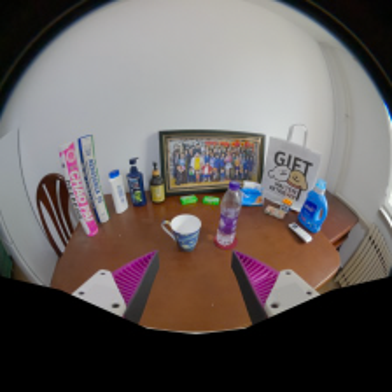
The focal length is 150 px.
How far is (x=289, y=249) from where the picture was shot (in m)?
0.487

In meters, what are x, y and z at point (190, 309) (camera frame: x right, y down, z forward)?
(-0.019, 0.297, 0.316)

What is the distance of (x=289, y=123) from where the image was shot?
33.79 inches

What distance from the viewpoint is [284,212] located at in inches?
26.48

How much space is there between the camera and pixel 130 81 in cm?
56.4

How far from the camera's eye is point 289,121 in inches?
33.55

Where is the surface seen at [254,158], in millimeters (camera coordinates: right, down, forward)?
(348, -222, 861)

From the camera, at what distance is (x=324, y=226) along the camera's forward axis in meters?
0.597

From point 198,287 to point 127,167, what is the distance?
0.711 metres

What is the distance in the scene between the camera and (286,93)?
740 mm

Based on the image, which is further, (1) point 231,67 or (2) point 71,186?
(1) point 231,67

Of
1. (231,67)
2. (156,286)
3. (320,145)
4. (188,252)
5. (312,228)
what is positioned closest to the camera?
(156,286)

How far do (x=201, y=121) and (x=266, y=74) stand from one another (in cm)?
57.8

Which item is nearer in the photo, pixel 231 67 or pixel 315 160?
pixel 315 160

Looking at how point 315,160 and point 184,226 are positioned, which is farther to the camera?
point 315,160

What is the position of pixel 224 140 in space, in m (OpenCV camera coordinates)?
(0.153, -0.298, 0.794)

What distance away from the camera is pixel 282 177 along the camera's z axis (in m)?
0.712

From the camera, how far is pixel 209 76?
2.095 feet

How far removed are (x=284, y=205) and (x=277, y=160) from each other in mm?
238

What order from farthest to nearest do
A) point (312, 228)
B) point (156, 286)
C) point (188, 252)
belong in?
point (312, 228)
point (188, 252)
point (156, 286)

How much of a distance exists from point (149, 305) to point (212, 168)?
709mm

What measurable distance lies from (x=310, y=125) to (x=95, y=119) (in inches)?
60.32

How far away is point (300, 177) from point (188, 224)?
1.956ft
